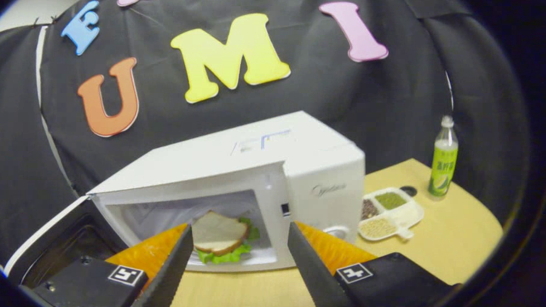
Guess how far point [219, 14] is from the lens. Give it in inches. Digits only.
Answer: 19.6
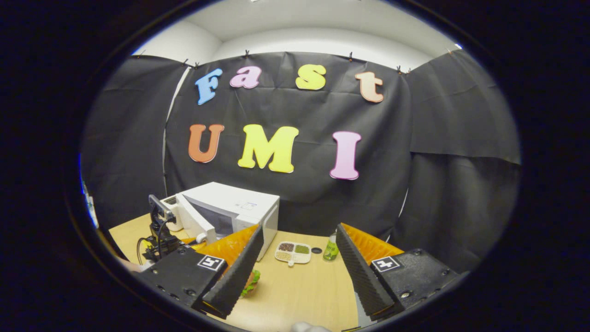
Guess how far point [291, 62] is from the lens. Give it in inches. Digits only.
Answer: 30.9
